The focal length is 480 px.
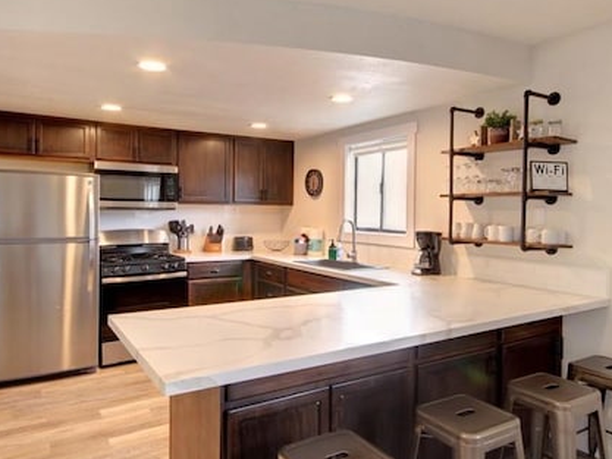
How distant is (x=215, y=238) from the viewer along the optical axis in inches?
202

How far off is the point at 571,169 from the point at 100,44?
2.53 m

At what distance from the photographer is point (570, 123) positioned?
267cm

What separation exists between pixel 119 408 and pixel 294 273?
65.8 inches

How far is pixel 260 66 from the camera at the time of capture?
99.3 inches

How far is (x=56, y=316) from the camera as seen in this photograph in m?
3.72

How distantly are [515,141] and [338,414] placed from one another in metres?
1.86

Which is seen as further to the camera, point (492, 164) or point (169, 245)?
point (169, 245)

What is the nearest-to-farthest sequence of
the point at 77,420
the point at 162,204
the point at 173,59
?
1. the point at 173,59
2. the point at 77,420
3. the point at 162,204

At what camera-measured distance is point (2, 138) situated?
3.93 m

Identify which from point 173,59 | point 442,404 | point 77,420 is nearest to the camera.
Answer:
point 442,404

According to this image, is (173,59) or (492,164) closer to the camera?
(173,59)

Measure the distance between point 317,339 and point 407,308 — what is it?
70cm

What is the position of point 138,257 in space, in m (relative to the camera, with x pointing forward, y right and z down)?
(4.34, -1.50, 0.25)

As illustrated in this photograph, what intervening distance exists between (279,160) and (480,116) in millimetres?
2565

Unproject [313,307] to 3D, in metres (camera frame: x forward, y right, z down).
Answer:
(2.30, 0.04, 0.37)

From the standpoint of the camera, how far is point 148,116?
4.05 metres

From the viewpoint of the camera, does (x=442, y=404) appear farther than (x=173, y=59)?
No

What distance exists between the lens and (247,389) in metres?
1.63

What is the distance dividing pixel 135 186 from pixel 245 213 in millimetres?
1335

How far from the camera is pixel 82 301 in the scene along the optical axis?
383cm

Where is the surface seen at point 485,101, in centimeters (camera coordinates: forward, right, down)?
(316, 119, -85)

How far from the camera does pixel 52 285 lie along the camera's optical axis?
12.1 ft
